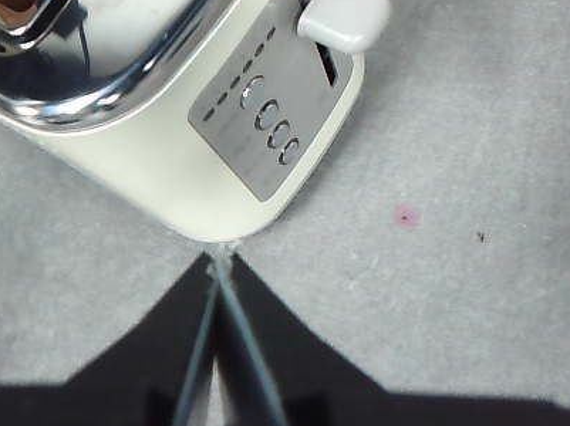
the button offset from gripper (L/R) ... 0.043 metres to the right.
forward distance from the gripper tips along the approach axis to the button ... 0.124 metres.
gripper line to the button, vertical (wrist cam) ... 0.031 metres up.
